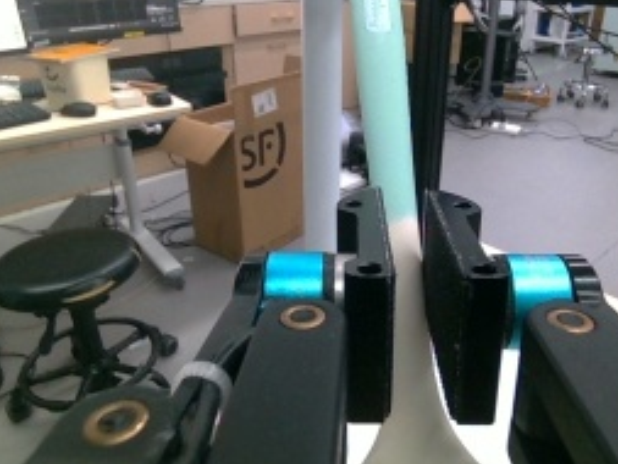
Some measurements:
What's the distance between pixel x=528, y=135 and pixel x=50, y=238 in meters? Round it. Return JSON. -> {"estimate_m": 3.1}
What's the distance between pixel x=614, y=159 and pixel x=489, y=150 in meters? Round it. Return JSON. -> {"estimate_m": 0.7}
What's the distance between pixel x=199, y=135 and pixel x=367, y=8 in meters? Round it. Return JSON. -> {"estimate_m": 1.7}
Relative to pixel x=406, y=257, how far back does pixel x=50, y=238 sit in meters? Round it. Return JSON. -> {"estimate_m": 1.2}
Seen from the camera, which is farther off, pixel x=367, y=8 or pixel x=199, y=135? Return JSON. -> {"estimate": "pixel x=199, y=135"}
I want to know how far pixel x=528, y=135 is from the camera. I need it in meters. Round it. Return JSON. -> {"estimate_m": 3.5}
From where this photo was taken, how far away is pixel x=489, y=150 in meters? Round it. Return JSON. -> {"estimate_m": 3.2}
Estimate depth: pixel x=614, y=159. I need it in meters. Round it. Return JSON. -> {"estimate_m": 3.0}
